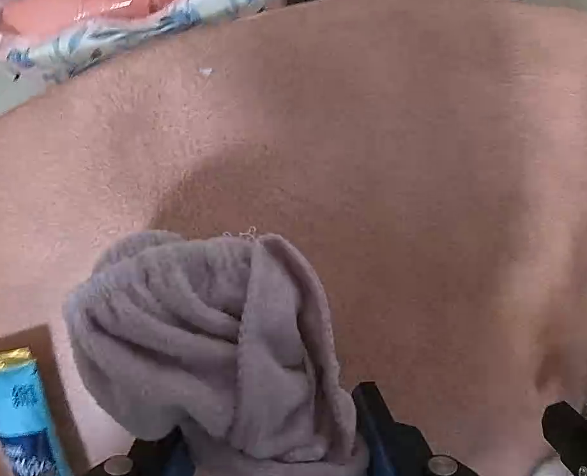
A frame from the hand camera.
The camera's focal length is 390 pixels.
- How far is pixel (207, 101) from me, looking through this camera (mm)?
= 119
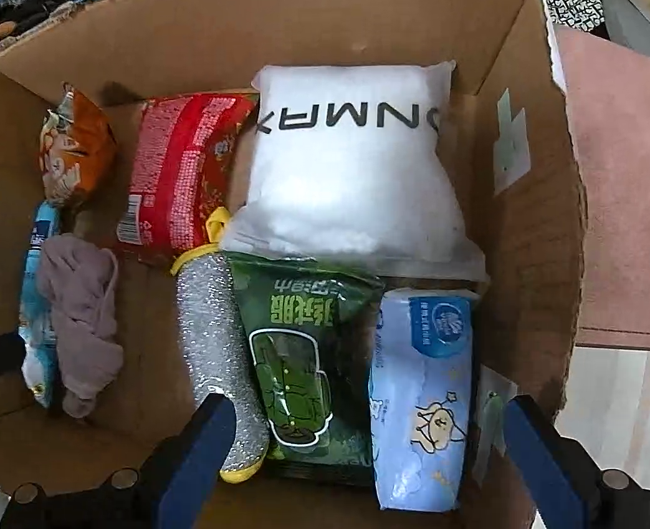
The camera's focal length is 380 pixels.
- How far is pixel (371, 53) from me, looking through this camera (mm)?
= 184
